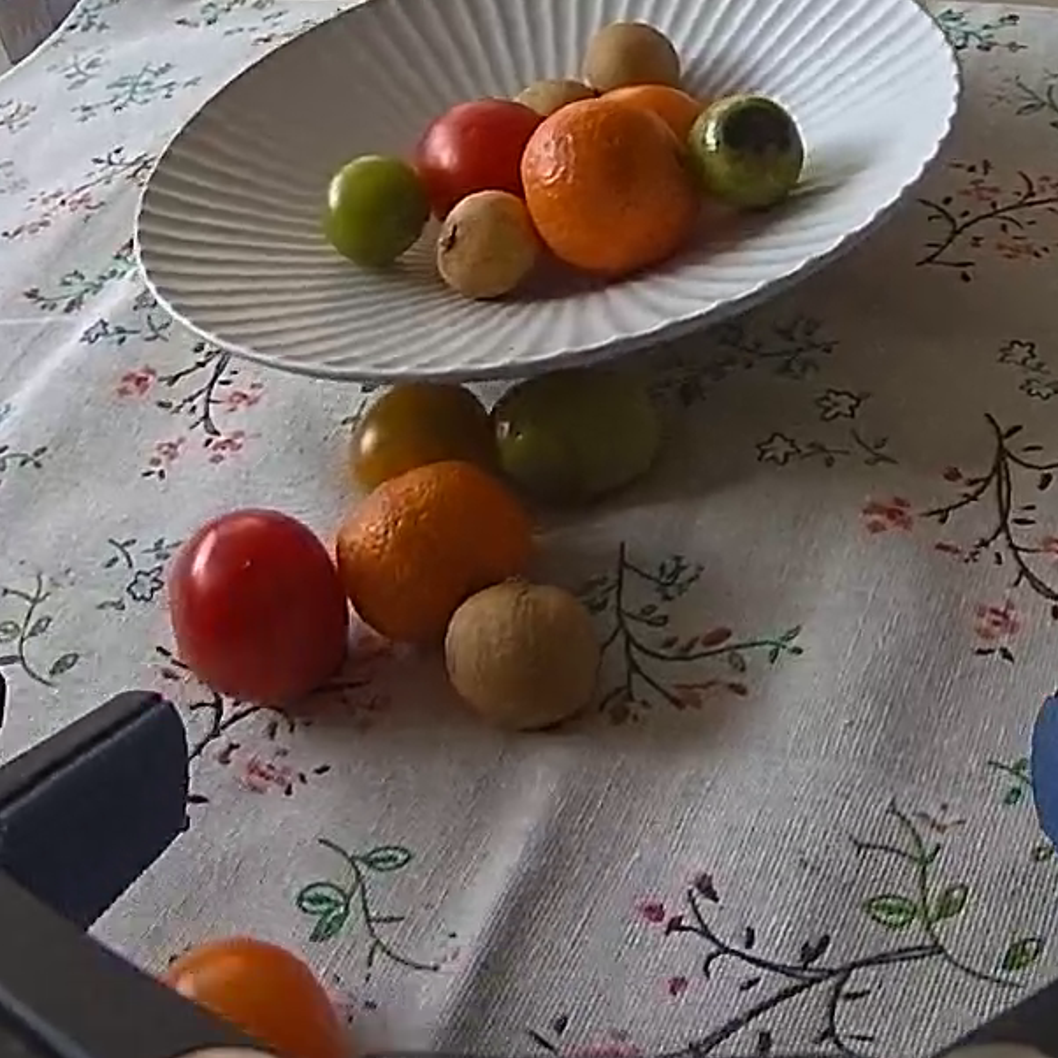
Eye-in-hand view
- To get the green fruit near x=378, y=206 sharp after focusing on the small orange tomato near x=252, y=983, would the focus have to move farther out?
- Yes.
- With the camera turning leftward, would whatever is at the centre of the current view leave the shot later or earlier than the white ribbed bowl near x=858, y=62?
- Later.
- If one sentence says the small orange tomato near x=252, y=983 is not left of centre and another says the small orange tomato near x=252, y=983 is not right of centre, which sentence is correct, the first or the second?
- The second.
